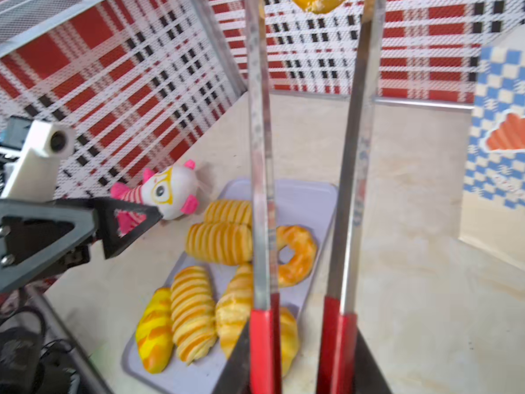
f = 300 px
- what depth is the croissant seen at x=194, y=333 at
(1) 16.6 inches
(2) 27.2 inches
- (1)
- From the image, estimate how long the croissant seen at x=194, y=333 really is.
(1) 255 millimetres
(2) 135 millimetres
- (2)
